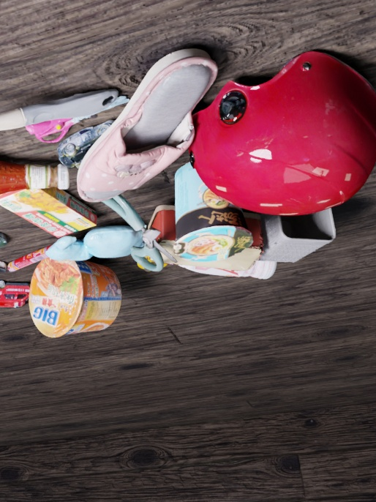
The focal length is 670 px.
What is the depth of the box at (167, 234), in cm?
104.4
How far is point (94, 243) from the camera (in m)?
1.076
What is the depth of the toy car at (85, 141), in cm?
85.4
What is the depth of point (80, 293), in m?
1.151
